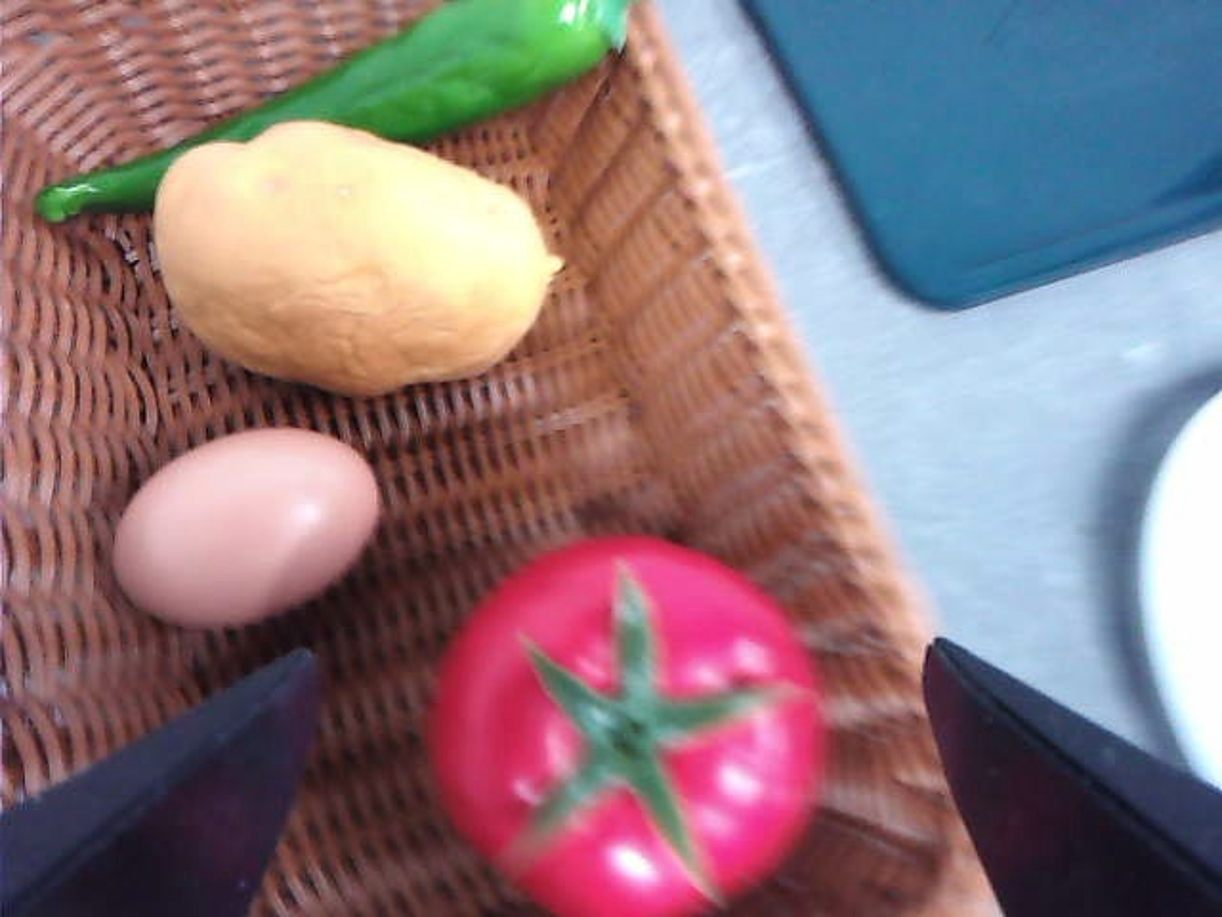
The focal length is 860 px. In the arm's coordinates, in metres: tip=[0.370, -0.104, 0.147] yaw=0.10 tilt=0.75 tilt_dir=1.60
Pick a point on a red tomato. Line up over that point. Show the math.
Red tomato: pixel (629, 730)
Where the gripper would land: (616, 706)
Offset right in the picture: about 0.003 m
Offset up in the picture: about -0.004 m
Picture right, in the arm's axes = (cos(yaw), sin(yaw)) = (cos(0.10), sin(0.10)) = (0.995, 0.100)
Picture up, in the arm's axes = (-sin(yaw), cos(yaw)) = (-0.100, 0.995)
Move = offset right * picture right + offset up * picture up = 0.003 * (0.995, 0.100) + (-0.004) * (-0.100, 0.995) = (0.003, -0.004) m
Goal = tip + move = (0.370, -0.104) + (0.003, -0.004) = (0.373, -0.108) m
Distance to move = sqrt(0.003^2 + (-0.004)^2) = 0.005 m
Lined up before the move (within 0.02 m)? 0.005 < 0.02, so yes
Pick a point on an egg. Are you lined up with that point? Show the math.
Egg: pixel (247, 526)
Where the gripper would land: (616, 706)
Offset right in the picture: about -0.083 m
Offset up in the picture: about 0.043 m
Picture right, in the arm's axes = (cos(yaw), sin(yaw)) = (cos(0.10), sin(0.10)) = (0.995, 0.100)
Picture up, in the arm's axes = (-sin(yaw), cos(yaw)) = (-0.100, 0.995)
Move = offset right * picture right + offset up * picture up = -0.083 * (0.995, 0.100) + 0.043 * (-0.100, 0.995) = (-0.087, 0.034) m
Goal = tip + move = (0.370, -0.104) + (-0.087, 0.034) = (0.283, -0.070) m
Distance to move = sqrt((-0.087)^2 + 0.034^2) = 0.093 m
Lined up (within 0.02 m)? 0.093 >= 0.02, so no
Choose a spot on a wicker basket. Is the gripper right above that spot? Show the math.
Wicker basket: pixel (724, 365)
Where the gripper would land: (616, 706)
Offset right in the picture: about 0.029 m
Offset up in the picture: about 0.088 m
Picture right, in the arm's axes = (cos(yaw), sin(yaw)) = (cos(0.10), sin(0.10)) = (0.995, 0.100)
Picture up, in the arm's axes = (-sin(yaw), cos(yaw)) = (-0.100, 0.995)
Move = offset right * picture right + offset up * picture up = 0.029 * (0.995, 0.100) + 0.088 * (-0.100, 0.995) = (0.020, 0.090) m
Goal = tip + move = (0.370, -0.104) + (0.020, 0.090) = (0.390, -0.014) m
Distance to move = sqrt(0.020^2 + 0.090^2) = 0.092 m
Lined up (within 0.02 m)? 0.092 >= 0.02, so no
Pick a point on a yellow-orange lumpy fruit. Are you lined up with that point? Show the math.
Yellow-orange lumpy fruit: pixel (350, 255)
Where the gripper would land: (616, 706)
Offset right in the picture: about -0.061 m
Offset up in the picture: about 0.101 m
Picture right, in the arm's axes = (cos(yaw), sin(yaw)) = (cos(0.10), sin(0.10)) = (0.995, 0.100)
Picture up, in the arm's axes = (-sin(yaw), cos(yaw)) = (-0.100, 0.995)
Move = offset right * picture right + offset up * picture up = -0.061 * (0.995, 0.100) + 0.101 * (-0.100, 0.995) = (-0.071, 0.094) m
Goal = tip + move = (0.370, -0.104) + (-0.071, 0.094) = (0.299, -0.010) m
Distance to move = sqrt((-0.071)^2 + 0.094^2) = 0.118 m
Lined up (within 0.02 m)? 0.118 >= 0.02, so no
